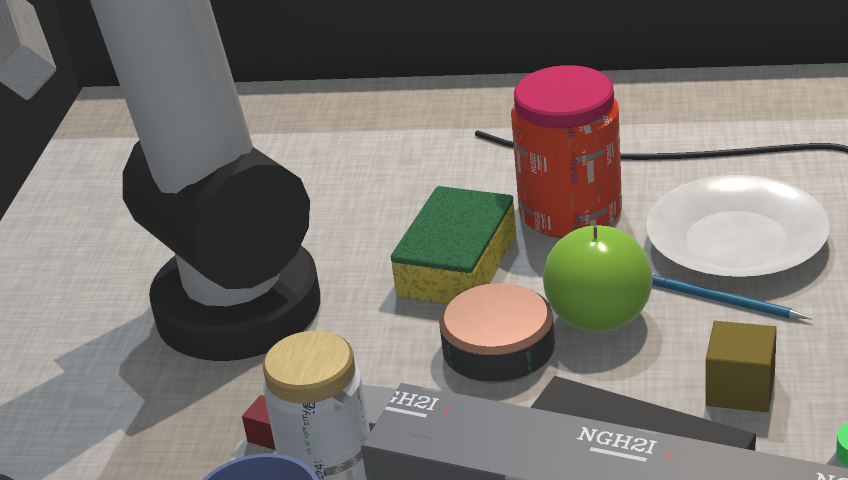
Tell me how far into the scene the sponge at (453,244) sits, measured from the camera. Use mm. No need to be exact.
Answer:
Maybe 1204 mm.
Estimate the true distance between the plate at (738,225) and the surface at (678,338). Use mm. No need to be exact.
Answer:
They're about 151 mm apart.
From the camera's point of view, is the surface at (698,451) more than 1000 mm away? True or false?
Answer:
False
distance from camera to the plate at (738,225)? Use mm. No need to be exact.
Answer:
Looks like 1248 mm.
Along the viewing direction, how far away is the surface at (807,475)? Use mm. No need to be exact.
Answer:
It's roughly 749 mm from the lens.
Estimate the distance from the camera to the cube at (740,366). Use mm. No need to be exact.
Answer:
Roughly 1048 mm.
